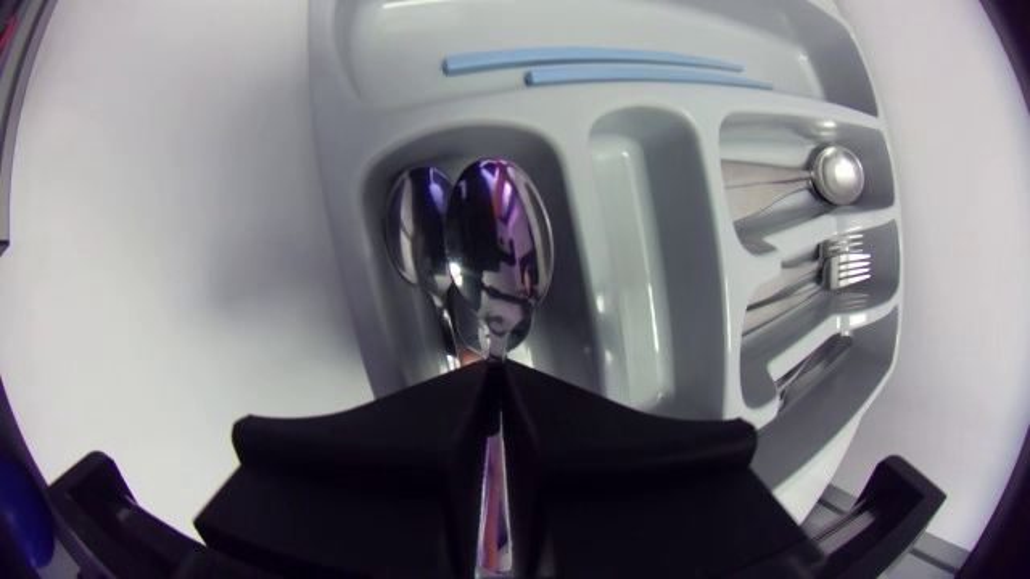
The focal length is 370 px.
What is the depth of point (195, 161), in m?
0.106
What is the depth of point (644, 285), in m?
0.138
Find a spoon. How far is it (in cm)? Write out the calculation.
Location: (499, 242)
Endpoints: (481, 159), (515, 325)
Span in the image = sqrt((515 - 481)**2 + (325 - 159)**2) = 169 px
True span ~ 4.2 cm
Depth = focal length * true span / span in the image = 370 * 4.2 / 169 = 9.2 cm
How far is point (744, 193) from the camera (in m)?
0.159
